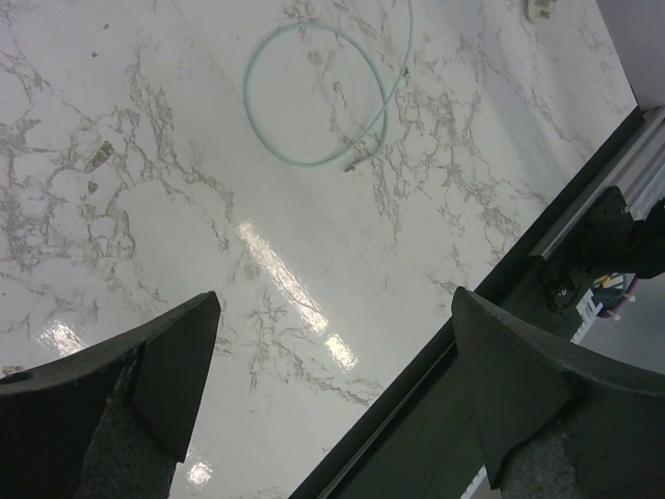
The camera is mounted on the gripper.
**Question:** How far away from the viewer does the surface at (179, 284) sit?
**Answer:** Approximately 30.1 centimeters.

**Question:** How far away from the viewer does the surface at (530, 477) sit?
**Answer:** Approximately 8.9 centimeters.

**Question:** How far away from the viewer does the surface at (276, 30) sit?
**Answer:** Approximately 34.0 centimeters.

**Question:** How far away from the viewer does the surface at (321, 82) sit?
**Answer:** Approximately 35.7 centimeters.

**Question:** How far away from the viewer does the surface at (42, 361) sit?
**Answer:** Approximately 26.2 centimeters.

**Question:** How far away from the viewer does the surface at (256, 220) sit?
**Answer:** Approximately 32.8 centimeters.

